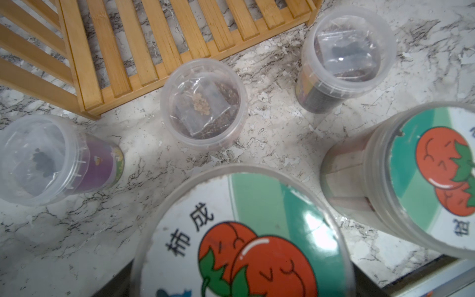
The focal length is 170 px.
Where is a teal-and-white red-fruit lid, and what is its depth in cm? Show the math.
Position in the image: (241, 235)
Endpoints: (147, 230), (339, 230)
Apparent span = 339 - 147 = 192 px
Real span ≈ 6.7 cm
Distance = focal length × real span / apparent span = 170 × 6.7 / 192 = 5.9 cm
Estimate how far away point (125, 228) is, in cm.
18.2
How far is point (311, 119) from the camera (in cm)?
19.3
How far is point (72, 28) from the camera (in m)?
0.202
